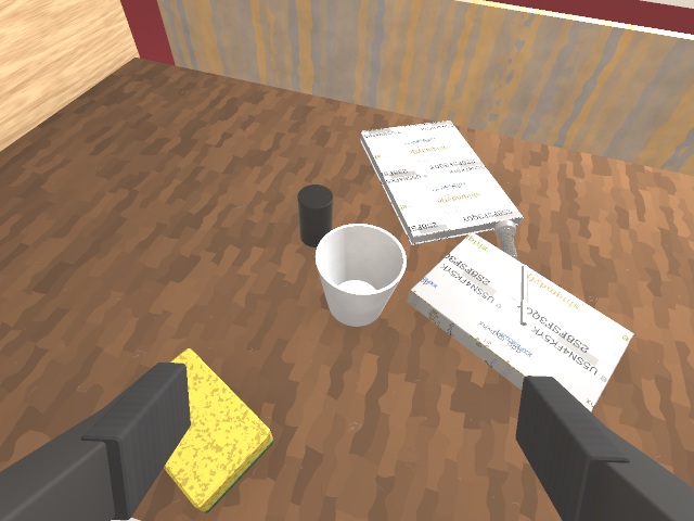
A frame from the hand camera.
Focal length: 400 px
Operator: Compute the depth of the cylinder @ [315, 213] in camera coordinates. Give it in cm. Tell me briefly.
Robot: Around 43.5 cm.
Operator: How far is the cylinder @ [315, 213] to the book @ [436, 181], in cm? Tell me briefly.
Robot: Just about 19.7 cm.
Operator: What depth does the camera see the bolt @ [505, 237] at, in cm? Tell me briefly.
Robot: 48.2 cm.
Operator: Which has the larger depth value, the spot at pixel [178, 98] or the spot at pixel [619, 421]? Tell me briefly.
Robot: Farther: the spot at pixel [178, 98]
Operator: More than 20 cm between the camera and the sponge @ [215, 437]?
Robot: yes
